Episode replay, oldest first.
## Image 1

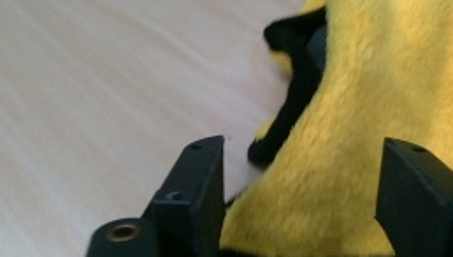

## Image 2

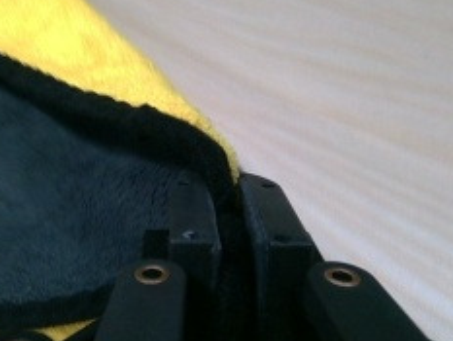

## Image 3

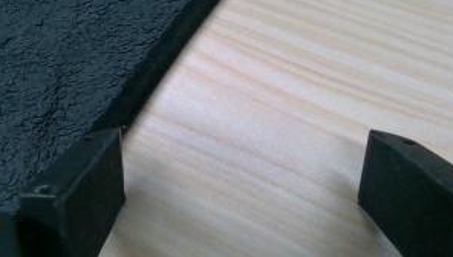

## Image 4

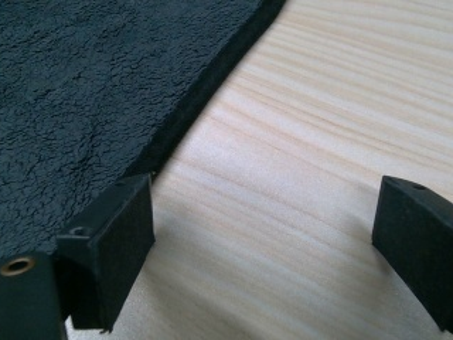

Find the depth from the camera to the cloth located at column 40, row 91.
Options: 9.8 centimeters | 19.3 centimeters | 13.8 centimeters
13.8 centimeters
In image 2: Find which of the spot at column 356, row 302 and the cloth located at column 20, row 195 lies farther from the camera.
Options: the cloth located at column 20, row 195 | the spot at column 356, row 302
the cloth located at column 20, row 195
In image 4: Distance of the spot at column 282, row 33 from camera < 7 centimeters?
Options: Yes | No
No
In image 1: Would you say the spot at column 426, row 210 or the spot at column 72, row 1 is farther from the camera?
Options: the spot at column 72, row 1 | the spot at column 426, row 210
the spot at column 72, row 1
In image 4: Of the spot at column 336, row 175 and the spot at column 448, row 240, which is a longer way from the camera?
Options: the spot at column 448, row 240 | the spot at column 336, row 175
the spot at column 336, row 175
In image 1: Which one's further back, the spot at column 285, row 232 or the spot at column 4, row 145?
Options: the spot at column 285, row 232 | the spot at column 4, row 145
the spot at column 4, row 145
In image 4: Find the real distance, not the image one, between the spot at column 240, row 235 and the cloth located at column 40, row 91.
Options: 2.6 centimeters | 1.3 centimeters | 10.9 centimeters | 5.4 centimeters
10.9 centimeters
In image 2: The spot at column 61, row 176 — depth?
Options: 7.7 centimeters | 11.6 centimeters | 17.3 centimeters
17.3 centimeters
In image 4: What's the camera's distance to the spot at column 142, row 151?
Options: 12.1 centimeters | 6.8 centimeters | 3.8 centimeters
12.1 centimeters
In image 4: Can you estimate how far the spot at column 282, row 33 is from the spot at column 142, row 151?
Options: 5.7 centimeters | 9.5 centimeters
9.5 centimeters
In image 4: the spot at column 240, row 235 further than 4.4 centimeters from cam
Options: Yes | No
Yes
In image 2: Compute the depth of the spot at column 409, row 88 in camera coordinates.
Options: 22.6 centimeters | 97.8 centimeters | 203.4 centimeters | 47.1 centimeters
22.6 centimeters
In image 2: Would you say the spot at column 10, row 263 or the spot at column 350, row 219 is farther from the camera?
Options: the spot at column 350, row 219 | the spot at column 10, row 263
the spot at column 350, row 219
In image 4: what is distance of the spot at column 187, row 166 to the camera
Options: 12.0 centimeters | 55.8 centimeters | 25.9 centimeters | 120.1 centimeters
12.0 centimeters
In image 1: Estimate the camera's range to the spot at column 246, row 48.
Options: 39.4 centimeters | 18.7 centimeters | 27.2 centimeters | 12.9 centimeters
18.7 centimeters
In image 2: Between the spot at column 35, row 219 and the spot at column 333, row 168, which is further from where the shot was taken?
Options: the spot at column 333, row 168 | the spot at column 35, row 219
the spot at column 333, row 168
